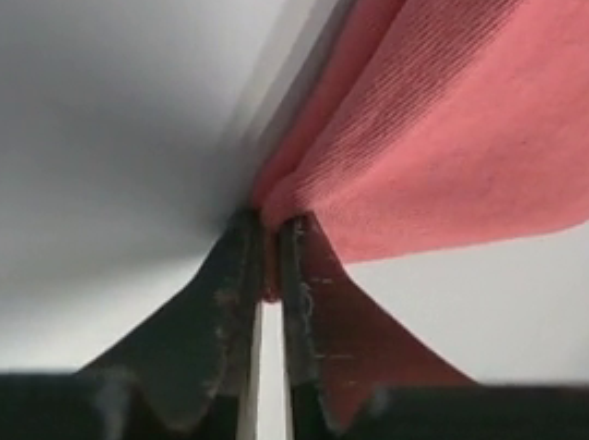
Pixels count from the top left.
Between pixel (269, 218) and pixel (485, 290), which is at greater depth? Tell me briefly.
Between pixel (269, 218) and pixel (485, 290), the greater distance from the camera belongs to pixel (485, 290).
What depth would a depth sensor at the camera report for pixel (86, 22)? Tell me briefly.
The distance from the camera to pixel (86, 22) is 3.9 in.
If you measured from the camera, how much farther would pixel (164, 255) be than pixel (535, 404)? Tell me briefly.
The distance from the camera to pixel (164, 255) exceeds that to pixel (535, 404) by 4.2 in.
